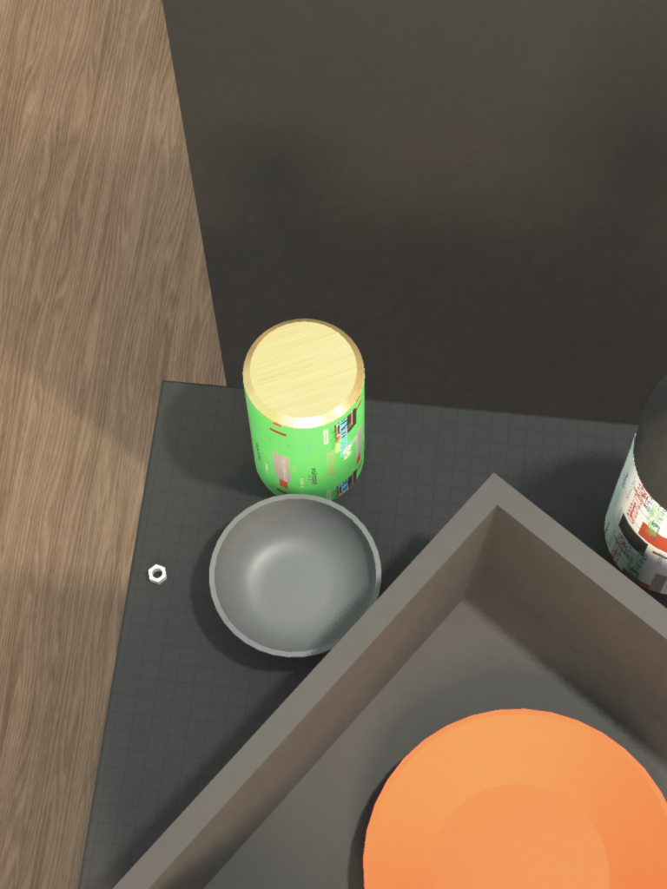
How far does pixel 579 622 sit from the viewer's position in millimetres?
932

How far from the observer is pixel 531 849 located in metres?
0.93

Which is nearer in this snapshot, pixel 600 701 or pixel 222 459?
pixel 600 701

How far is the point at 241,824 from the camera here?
894 millimetres

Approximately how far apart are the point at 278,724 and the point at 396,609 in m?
0.08

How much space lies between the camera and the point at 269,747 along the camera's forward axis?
839mm

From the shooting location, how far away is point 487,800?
0.94 metres

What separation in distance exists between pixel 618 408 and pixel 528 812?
0.56 metres

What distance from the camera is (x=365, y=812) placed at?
94.2cm

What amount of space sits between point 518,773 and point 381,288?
45.5cm

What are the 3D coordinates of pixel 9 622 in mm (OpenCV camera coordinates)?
(-351, 192, 1842)

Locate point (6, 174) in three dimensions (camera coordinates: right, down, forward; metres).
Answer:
(-0.397, -0.327, 2.067)

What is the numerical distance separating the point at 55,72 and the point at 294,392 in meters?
1.33

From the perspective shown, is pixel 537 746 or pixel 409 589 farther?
pixel 537 746

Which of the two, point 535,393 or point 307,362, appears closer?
point 307,362

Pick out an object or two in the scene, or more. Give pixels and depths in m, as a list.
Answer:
- bowl [294,575]: 0.999 m

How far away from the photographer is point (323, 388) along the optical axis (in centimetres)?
91.6

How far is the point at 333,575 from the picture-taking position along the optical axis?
998mm
